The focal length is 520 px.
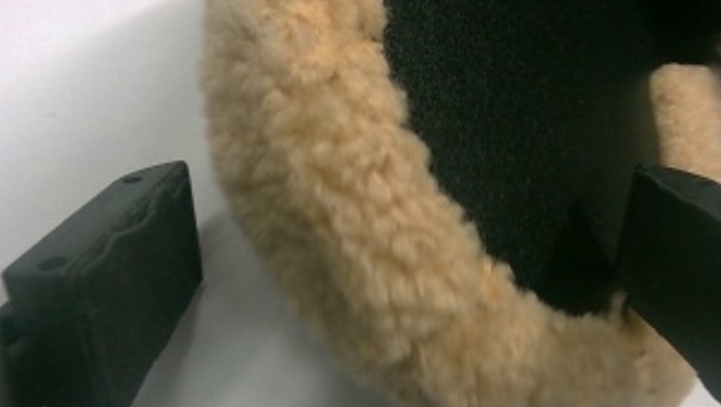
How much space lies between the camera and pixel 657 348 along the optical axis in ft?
0.312

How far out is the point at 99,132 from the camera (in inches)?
4.36

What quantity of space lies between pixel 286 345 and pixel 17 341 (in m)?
0.048

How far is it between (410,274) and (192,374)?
0.046 meters

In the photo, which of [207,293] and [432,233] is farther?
[207,293]

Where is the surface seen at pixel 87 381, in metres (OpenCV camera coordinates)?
(-0.034, 0.022, 0.064)

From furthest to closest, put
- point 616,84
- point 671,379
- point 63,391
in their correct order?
point 616,84, point 671,379, point 63,391

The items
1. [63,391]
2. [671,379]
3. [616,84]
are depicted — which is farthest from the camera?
[616,84]

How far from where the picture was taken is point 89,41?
121 mm

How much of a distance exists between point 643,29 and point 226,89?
4.55 inches

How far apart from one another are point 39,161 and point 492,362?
0.093m

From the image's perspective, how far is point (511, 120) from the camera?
9.8 cm

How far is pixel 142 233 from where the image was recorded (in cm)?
7.5

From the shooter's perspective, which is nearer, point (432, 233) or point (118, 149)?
point (432, 233)

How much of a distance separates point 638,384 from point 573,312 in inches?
0.68

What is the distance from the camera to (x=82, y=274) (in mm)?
62

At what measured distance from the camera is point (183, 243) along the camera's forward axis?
88 millimetres

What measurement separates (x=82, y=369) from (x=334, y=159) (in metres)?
0.042

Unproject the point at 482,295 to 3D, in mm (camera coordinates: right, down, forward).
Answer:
(19, 14, 80)

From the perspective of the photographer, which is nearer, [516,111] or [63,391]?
[63,391]

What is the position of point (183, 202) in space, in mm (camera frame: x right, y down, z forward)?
(-30, 0, 88)

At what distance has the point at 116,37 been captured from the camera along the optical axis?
12.4 cm

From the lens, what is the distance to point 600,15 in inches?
4.80
